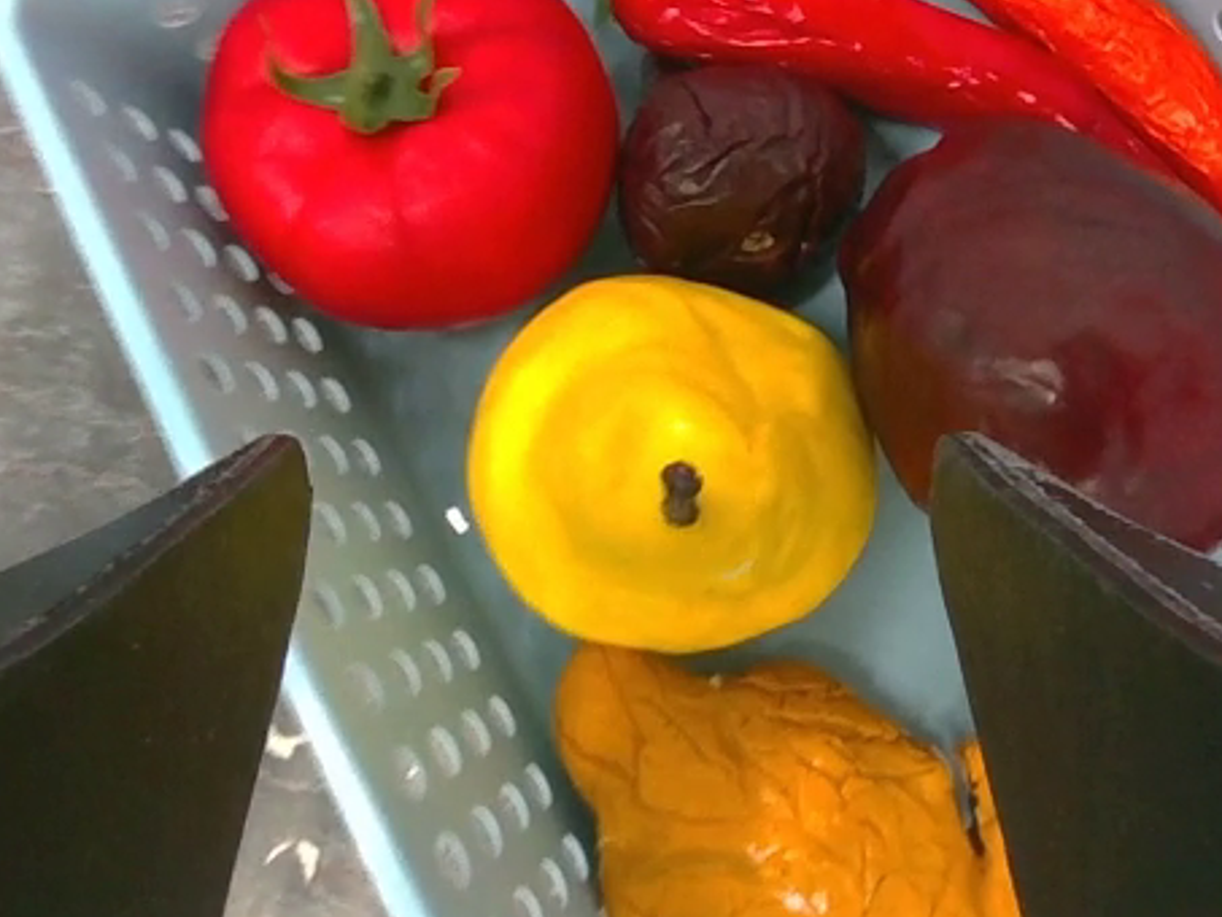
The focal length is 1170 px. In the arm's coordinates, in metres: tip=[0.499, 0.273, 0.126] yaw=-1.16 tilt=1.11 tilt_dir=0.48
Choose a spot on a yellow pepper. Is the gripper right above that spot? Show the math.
Yellow pepper: pixel (673, 449)
Spot straight below the gripper: (646, 475)
Gap right in the image ≈ 0.004 m
Gap up in the image ≈ 0.004 m
Image right, in the arm's axes = (cos(yaw), sin(yaw)) = (cos(-1.16), sin(-1.16)) = (0.399, -0.917)
Image up, in the arm's axes = (-sin(yaw), cos(yaw)) = (0.917, 0.399)
Move = gap right × image right + gap up × image up = 0.004 × (0.399, -0.917) + 0.004 × (0.917, 0.399) = (0.005, -0.002) m
New position = tip + move = (0.499, 0.273) + (0.005, -0.002) = (0.504, 0.271) m
Length of the move = √(0.005² + (-0.002)²) = 0.005 m
Lined up (within 0.02 m)? 0.005 < 0.02, so yes
